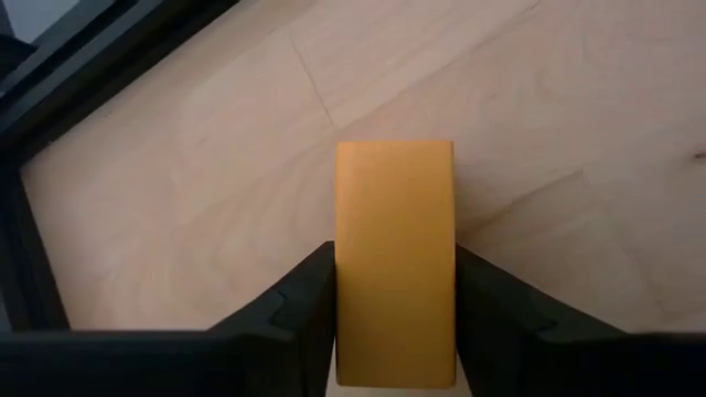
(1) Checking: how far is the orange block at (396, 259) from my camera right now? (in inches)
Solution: The depth is 3.5 inches.
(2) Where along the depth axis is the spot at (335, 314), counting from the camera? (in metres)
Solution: Maybe 0.090 metres.
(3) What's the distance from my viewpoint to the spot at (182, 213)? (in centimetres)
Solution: The depth is 14.0 centimetres.
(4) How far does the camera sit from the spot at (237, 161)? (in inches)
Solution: Roughly 5.3 inches from the viewpoint.
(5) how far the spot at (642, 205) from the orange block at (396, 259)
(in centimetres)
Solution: roughly 7.1 centimetres
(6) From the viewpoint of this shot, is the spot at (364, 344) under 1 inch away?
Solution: nope
